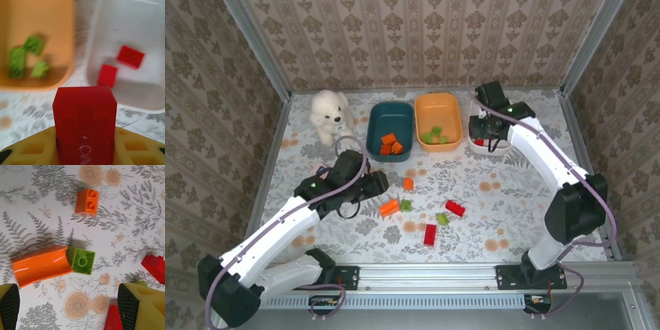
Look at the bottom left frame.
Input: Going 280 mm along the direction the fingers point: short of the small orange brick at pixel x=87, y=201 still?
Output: no
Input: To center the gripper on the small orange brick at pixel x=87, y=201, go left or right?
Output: Right, no doubt.
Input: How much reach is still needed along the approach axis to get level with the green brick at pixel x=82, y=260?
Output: 134 mm along the approach axis.
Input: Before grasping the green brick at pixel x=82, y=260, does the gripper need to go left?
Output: no
